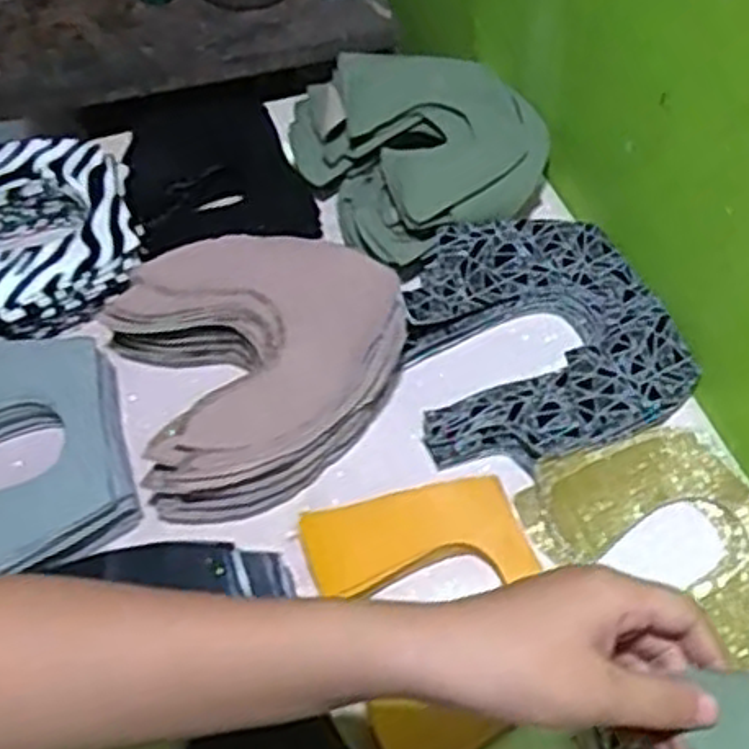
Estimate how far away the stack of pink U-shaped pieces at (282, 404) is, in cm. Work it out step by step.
Edge pixels: (99, 318), (406, 318)
Real span ≈ 20.4 cm
Span in pixels = 406 − 99 = 307 px
Focal length ≈ 960 px
Depth = focal length × real span / span in pixels = 960 × 20.4 / 307 = 63.8 cm
